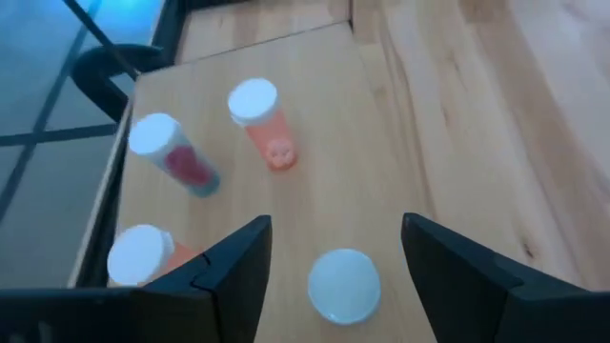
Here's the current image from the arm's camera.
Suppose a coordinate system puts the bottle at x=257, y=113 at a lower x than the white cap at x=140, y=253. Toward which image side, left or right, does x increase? left
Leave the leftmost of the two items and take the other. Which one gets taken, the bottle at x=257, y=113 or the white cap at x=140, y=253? the bottle
